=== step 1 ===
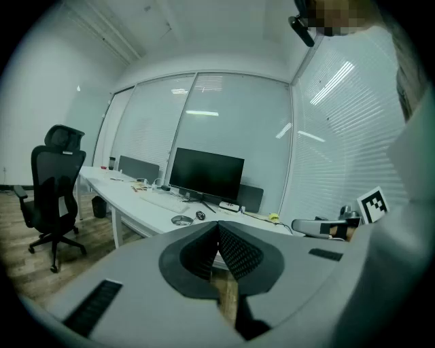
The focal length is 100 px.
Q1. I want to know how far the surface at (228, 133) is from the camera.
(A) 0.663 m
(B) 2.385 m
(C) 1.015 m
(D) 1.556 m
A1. C

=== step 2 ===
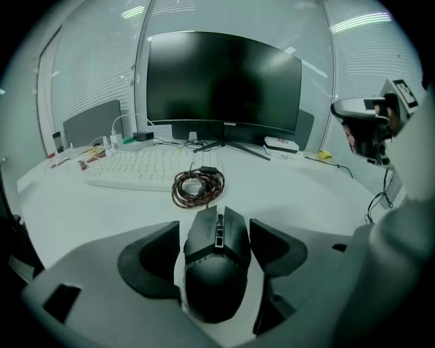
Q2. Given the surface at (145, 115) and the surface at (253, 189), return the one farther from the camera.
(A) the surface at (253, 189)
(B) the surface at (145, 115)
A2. B

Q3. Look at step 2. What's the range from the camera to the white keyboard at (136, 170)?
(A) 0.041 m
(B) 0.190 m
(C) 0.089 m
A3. B

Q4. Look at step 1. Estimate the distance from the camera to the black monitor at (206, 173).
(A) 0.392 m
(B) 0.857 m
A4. B

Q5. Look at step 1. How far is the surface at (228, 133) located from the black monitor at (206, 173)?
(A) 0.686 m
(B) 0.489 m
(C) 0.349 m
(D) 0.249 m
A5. B

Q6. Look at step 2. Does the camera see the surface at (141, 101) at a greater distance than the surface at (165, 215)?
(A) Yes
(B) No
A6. A

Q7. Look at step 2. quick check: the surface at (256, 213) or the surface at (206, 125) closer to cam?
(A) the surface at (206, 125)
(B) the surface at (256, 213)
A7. B

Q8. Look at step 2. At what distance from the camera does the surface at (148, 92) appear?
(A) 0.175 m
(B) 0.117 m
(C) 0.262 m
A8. C

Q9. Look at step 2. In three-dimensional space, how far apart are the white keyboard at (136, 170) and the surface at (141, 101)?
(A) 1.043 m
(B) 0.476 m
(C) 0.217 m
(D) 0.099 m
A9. B

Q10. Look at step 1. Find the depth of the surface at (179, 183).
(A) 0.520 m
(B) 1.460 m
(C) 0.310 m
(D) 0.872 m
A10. D

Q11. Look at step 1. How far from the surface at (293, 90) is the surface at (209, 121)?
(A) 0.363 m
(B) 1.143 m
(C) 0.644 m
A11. B

